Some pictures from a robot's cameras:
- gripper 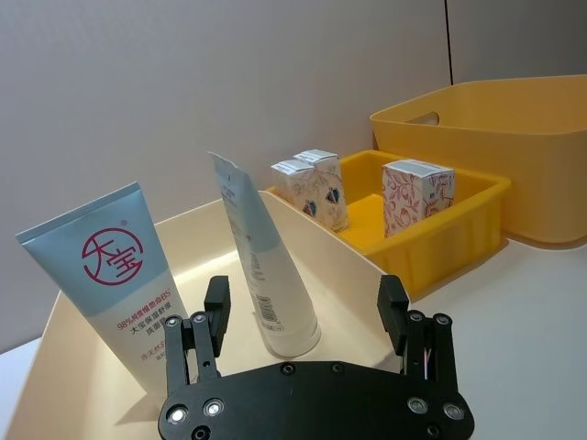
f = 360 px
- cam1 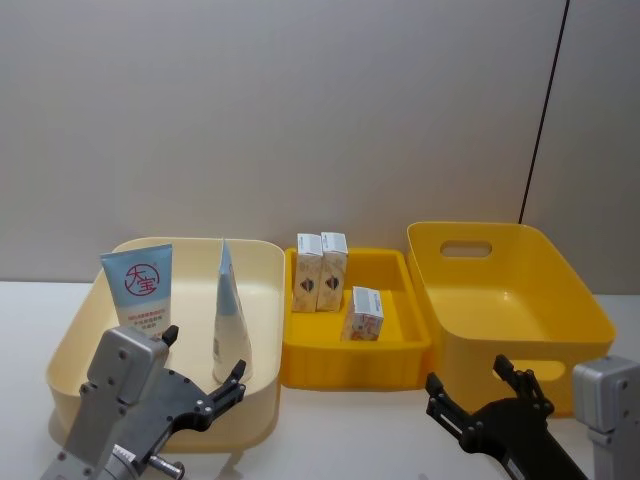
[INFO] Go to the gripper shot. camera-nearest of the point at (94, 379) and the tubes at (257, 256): the tubes at (257, 256)
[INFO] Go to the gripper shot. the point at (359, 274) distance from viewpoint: 28 cm
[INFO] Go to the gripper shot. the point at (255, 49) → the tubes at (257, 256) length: 30 cm
